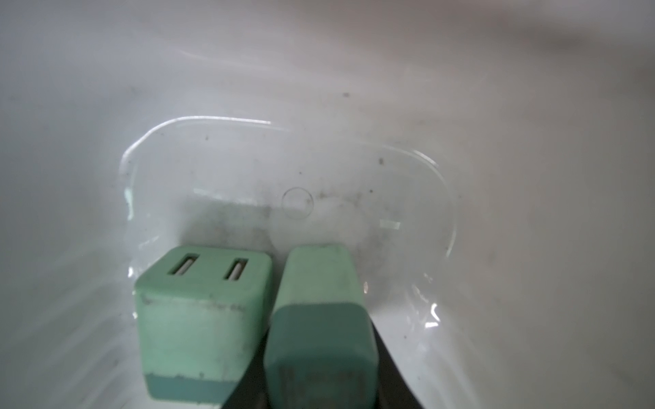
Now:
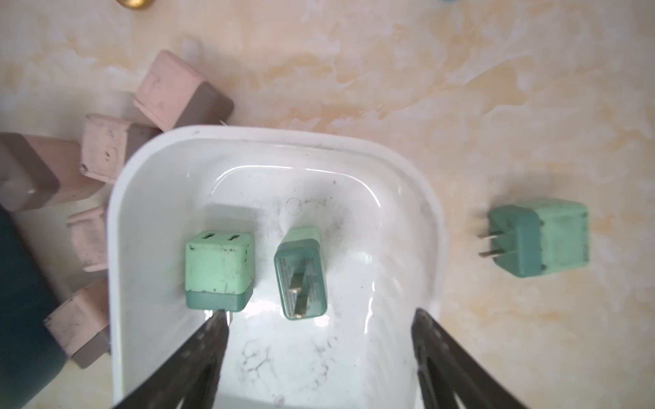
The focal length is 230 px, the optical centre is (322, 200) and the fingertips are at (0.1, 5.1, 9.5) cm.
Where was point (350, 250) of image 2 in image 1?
[393, 283]
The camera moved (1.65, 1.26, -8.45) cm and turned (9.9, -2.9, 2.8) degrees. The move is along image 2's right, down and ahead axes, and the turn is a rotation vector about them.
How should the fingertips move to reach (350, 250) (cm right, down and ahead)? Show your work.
In image 1: (393, 283)
Lens distortion: small
Without the rotation = (393, 283) rotated by (-9.9, 2.9, -2.8) degrees = (418, 329)
Disparity in y = 329 − 250 = 79 px
Pixels from centre = 329 − 200 = 129 px
Depth = (focal length × move down − pixels from centre × move ahead) ÷ disparity = (230 × 1.26 − 129 × (-8.45)) ÷ 79 = (289.8 − (-1090.05)) ÷ 79 = 1379.85 ÷ 79 = 17.5 cm
Right of the camera ≈ 2.1 cm
Down from the camera ≈ 3.6 cm
Offset = (right, down, depth) − fingertips = (2.1, 3.6, 17.5) − (0.1, 5.1, 9.5) = (2.0, -1.5, 8.0) cm
Would the fingertips close on that exact spot? no
